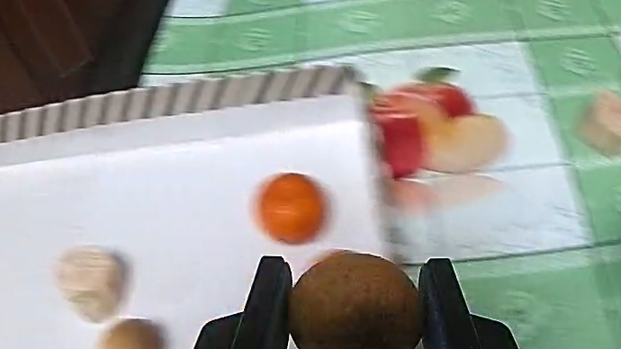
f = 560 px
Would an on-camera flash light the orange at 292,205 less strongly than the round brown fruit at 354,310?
yes

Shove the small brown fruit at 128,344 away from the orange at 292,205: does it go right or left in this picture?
left

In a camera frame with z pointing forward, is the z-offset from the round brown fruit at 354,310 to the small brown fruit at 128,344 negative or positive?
positive

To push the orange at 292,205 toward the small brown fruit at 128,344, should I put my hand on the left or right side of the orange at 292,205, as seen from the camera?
right

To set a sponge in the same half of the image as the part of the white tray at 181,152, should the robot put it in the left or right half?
left

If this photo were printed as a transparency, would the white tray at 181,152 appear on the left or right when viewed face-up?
left

